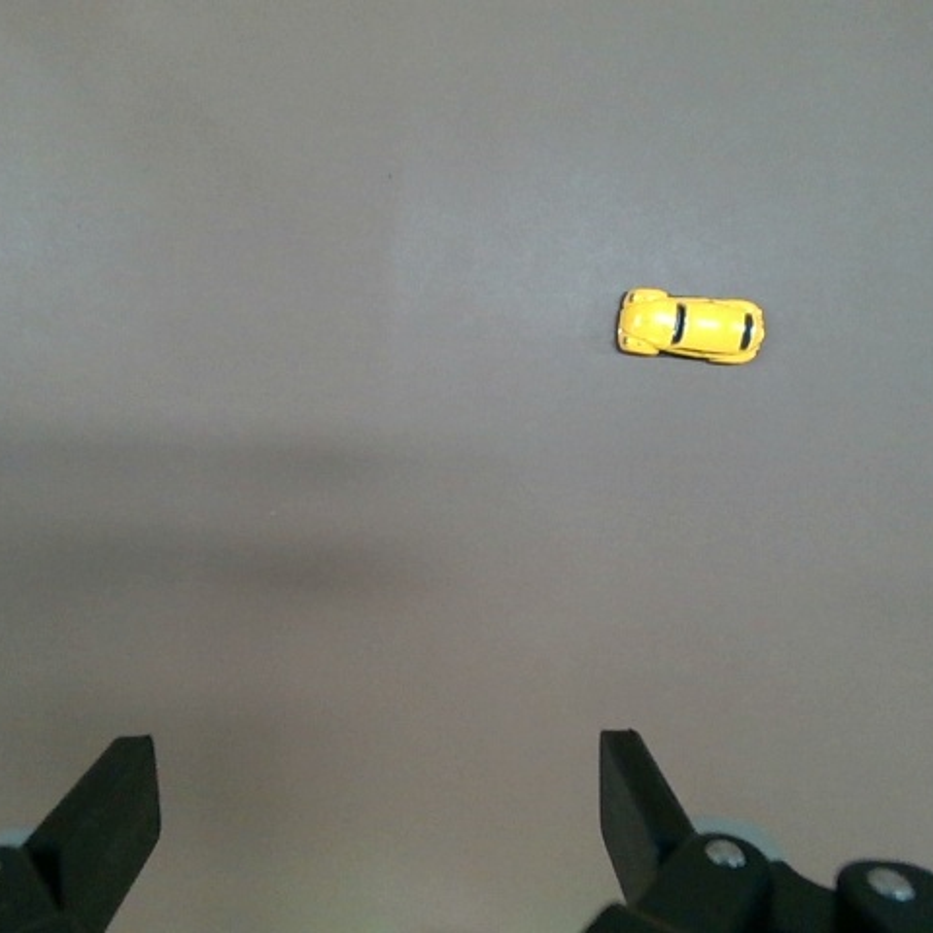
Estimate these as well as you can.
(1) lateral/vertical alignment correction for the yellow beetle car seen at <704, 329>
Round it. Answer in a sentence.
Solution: To face the yellow beetle car seen at <704, 329> head-on, the hand should translate 20 cm to the right and 11 cm up.
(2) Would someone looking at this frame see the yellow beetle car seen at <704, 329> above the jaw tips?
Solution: Yes.
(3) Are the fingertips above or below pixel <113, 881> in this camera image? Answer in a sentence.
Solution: The fingertips appear above pixel <113, 881> in the camera image.
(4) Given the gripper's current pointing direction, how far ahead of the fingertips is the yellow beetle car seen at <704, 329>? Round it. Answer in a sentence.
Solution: Counting only the direction the gripper points, the yellow beetle car seen at <704, 329> is ahead of the jaw tips by 37 cm.
